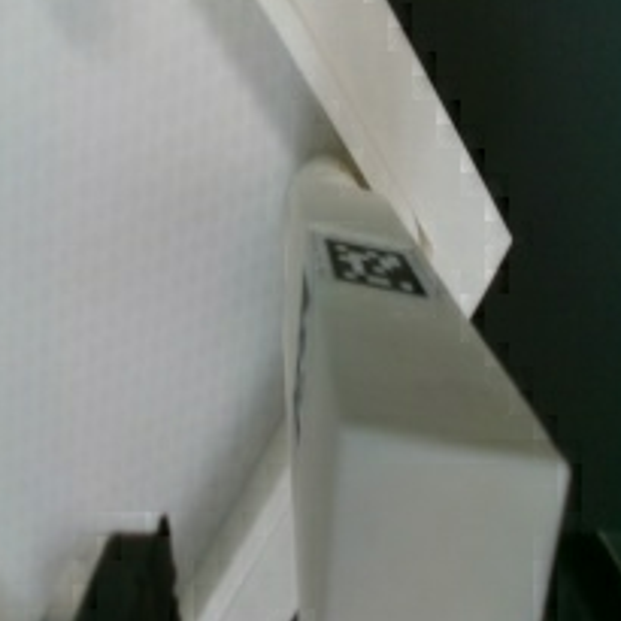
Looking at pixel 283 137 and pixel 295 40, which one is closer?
pixel 295 40

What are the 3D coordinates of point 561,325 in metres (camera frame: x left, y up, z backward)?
(-0.111, -0.004, -0.210)

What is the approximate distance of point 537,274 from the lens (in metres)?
0.205

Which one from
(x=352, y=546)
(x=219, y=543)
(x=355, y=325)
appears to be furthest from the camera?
(x=219, y=543)

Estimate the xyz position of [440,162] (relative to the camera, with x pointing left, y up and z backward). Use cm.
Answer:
(-4.5, 2.9, -16.6)

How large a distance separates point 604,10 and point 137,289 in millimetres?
195

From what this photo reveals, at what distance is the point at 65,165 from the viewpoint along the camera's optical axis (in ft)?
0.586

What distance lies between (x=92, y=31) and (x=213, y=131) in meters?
0.045

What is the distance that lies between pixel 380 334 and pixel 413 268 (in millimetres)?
33

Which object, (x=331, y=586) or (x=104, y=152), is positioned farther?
(x=104, y=152)

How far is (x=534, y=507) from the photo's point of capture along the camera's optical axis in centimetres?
6.3

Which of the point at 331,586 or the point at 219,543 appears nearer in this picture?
the point at 331,586

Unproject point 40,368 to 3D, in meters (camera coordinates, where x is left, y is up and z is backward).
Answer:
(0.106, -0.013, -0.191)

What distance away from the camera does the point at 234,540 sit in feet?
0.626

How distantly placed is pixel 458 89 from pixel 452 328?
0.384 feet

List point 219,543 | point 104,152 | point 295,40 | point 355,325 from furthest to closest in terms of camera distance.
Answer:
point 219,543 > point 104,152 > point 295,40 > point 355,325

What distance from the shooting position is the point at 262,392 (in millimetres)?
202

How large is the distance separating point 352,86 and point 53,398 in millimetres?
137

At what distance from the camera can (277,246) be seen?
0.629ft

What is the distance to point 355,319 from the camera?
0.084 metres

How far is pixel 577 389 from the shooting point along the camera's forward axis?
21.7cm

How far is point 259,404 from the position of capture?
0.203 m

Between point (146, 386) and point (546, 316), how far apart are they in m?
0.172
